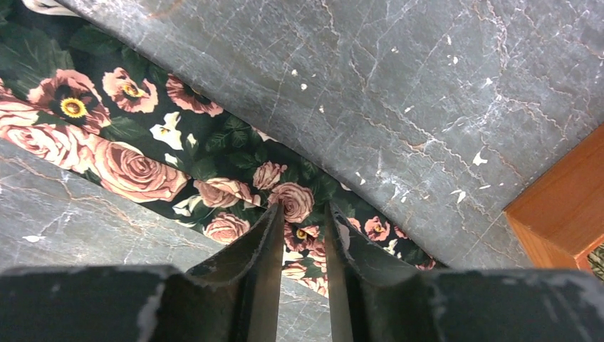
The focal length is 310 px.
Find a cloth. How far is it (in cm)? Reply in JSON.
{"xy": [99, 113], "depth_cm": 11.4}
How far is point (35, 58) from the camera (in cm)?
10.3
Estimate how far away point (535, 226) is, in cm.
18.8
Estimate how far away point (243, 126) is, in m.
0.13
